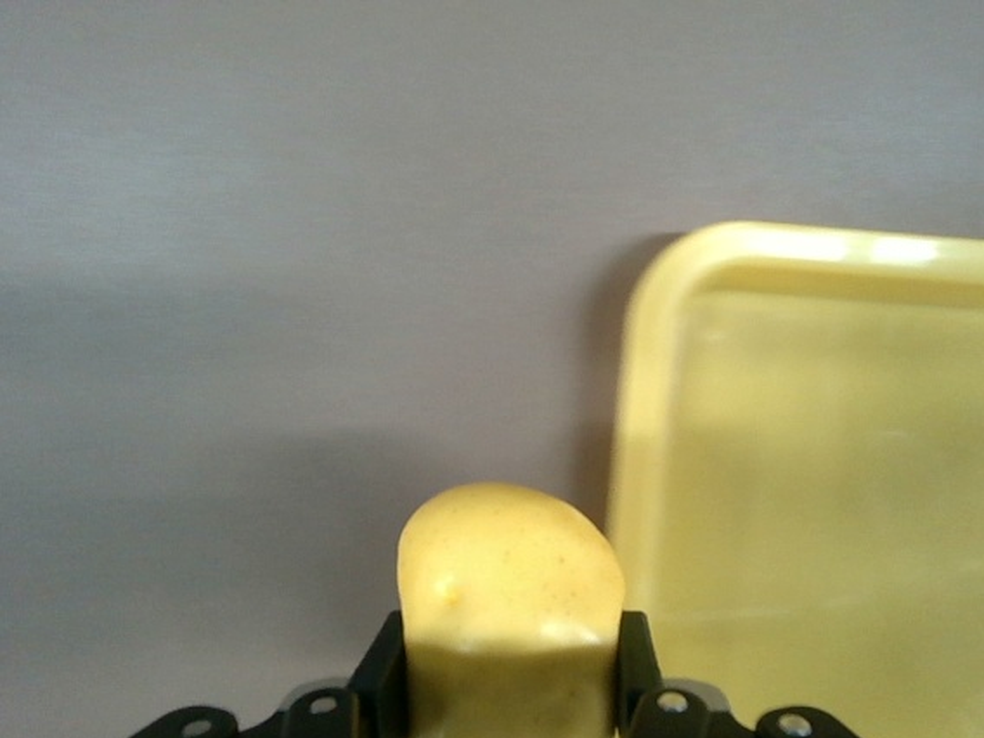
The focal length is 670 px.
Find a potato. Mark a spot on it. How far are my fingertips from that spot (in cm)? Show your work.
Where the fingertips would meet: at (517, 677), depth: about 16.4 cm
Potato: at (508, 596), depth: about 14.1 cm
Ahead = object depth - fingertip depth = 14.1 - 16.4 = -2.3 cm
Right of the fingertips: about 0.0 cm
Down from the fingertips: about -2.6 cm
Straight-line distance = sqrt(ahead^2 + right^2 + down^2) = sqrt((-2.3)^2 + 0.0^2 + (-2.6)^2) = 3.5 cm
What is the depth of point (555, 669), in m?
0.140
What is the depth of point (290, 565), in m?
0.274
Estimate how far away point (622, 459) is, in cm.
25.3
